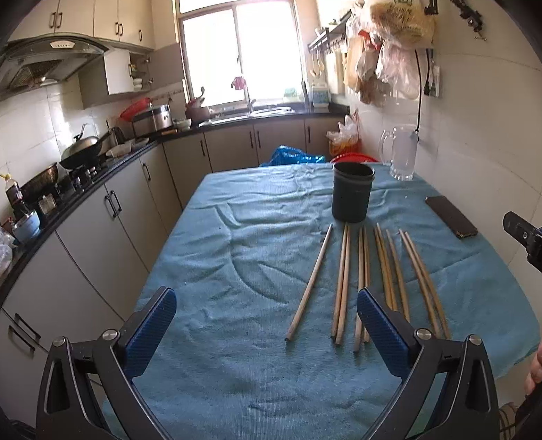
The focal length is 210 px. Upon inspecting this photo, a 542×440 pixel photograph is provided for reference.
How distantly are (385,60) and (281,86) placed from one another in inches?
56.49

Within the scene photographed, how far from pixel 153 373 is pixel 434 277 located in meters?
0.423

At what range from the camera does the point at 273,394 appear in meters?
0.165

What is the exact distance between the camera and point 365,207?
38.7 centimetres

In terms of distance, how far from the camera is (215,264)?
1.107ft

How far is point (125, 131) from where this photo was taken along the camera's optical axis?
1469 mm

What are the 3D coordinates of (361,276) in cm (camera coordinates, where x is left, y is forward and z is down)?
(-13.3, 28.6, 8.2)

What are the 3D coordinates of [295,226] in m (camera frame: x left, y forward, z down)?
(-0.048, 0.406, 0.012)

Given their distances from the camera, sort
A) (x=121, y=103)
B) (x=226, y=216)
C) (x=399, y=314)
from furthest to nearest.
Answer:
(x=121, y=103) → (x=226, y=216) → (x=399, y=314)

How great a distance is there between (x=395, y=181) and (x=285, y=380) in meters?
0.578

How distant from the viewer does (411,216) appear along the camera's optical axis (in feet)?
1.314

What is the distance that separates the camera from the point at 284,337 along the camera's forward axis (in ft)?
0.739

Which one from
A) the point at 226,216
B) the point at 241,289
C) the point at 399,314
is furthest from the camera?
the point at 226,216

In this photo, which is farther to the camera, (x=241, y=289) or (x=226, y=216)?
(x=226, y=216)

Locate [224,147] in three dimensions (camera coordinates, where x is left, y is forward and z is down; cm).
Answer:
(34.3, 149.8, -53.7)

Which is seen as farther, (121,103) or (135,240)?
(121,103)

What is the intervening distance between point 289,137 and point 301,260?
132.2 cm

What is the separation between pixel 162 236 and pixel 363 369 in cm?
150.6

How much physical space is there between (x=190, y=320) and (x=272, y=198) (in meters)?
0.337

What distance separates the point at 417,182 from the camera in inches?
20.87

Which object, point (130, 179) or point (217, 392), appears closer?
point (217, 392)

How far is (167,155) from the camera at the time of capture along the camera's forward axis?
1.492 metres

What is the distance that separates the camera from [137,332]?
0.064m
